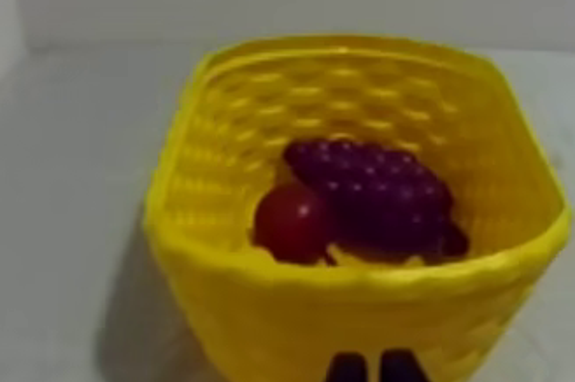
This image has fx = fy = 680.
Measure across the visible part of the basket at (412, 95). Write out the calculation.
Real size ≈ 18.3 cm
Edges: (149, 241), (562, 193)
Size in the image = sqrt((562 - 149)^2 + (241 - 193)^2) = 416 px
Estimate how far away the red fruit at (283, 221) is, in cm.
39.6
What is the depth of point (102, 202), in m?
0.465
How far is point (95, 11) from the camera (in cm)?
65.3
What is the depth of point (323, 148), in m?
0.428
